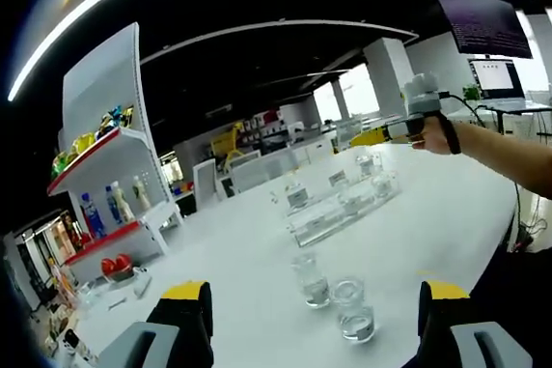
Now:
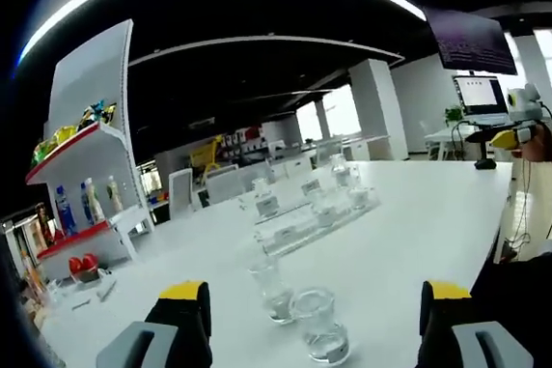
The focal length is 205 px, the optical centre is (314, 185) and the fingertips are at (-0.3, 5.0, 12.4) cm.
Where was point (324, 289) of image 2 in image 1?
[355, 278]
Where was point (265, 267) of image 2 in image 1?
[305, 260]
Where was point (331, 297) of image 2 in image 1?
[361, 286]
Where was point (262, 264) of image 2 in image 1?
[302, 257]
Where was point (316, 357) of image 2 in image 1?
[347, 335]
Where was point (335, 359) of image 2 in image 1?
[363, 337]
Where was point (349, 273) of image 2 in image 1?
[375, 260]
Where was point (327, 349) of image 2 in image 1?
[356, 328]
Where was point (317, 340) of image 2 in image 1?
[348, 321]
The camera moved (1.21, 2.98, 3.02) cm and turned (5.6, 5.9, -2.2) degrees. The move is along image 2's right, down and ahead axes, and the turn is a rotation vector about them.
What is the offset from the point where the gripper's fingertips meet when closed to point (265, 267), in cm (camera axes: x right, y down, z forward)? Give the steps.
Match in image 1: (305, 260)
Lens distortion: too large to triangulate
Depth by eye ≈ 21.7 cm
Right of the camera ≈ -5.6 cm
Down from the camera ≈ 9.3 cm
From the fingertips = (right, down, depth) − fingertips = (-5.6, 9.3, 21.7) − (-0.3, 5.0, 12.4) = (-5.3, 4.3, 9.3) cm
Between the fingers? no
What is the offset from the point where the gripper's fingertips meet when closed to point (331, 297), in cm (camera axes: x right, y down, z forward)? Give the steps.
Match in image 1: (361, 286)
Lens distortion: large, but it has little effect on this depth
Without the rotation = (361, 286) rotated by (-5.6, -5.9, 2.2) degrees = (337, 312)
Shift in y = 312 − 297 = 15 px
Pixels from centre = 312 − 185 = 127 px
Depth = (focal length × move down − pixels from centre × move ahead) / shift = (205 × 2.98 − 127 × 3.02) / 15 = (610.9 − 383.54) / 15 = 227.36 / 15 = 15.2 cm
Right of the camera ≈ 1.4 cm
Down from the camera ≈ 9.4 cm
From the fingertips = (right, down, depth) − fingertips = (1.4, 9.4, 15.2) − (-0.3, 5.0, 12.4) = (1.7, 4.4, 2.8) cm
Between the fingers? no
